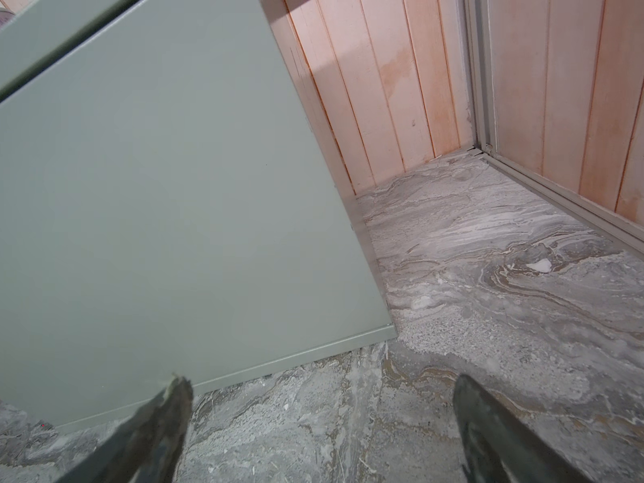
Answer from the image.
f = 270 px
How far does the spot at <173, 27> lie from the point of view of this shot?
Maybe 151 millimeters.
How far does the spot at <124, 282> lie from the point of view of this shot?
Maybe 255 millimeters.
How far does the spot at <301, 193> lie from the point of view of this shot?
Maybe 208 millimeters.
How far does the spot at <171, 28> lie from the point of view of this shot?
Maybe 151 millimeters.
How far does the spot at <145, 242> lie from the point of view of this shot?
Maybe 230 millimeters.
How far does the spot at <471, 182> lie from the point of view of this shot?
Maybe 453 millimeters.
